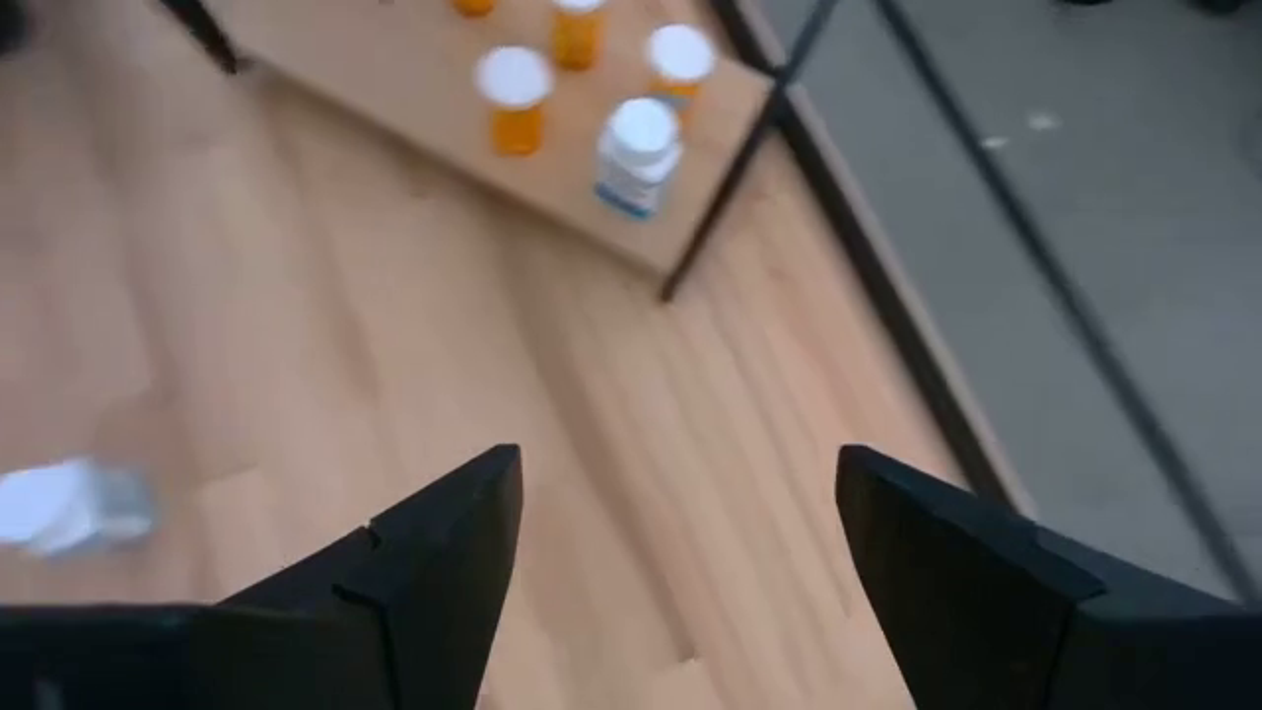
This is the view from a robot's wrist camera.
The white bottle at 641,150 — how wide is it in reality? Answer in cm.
5.1 centimetres.

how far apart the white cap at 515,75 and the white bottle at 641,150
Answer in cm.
10.2 centimetres.

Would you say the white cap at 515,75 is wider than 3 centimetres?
Yes.

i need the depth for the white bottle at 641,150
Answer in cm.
39.7 centimetres.

